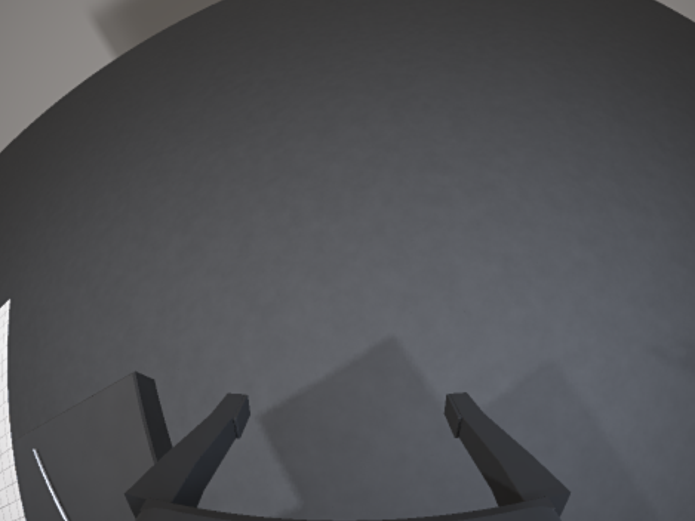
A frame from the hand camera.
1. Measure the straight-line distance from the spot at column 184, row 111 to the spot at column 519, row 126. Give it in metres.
about 1.75 m
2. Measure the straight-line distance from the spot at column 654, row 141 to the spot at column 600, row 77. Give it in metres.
about 0.49 m
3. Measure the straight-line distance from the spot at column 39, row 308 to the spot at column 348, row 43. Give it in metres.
about 2.19 m
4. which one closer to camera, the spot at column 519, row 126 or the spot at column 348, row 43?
the spot at column 519, row 126
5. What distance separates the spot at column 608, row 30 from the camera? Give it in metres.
about 1.64 m
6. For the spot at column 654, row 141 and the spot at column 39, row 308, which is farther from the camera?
the spot at column 39, row 308
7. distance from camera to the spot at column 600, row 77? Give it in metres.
about 1.38 m
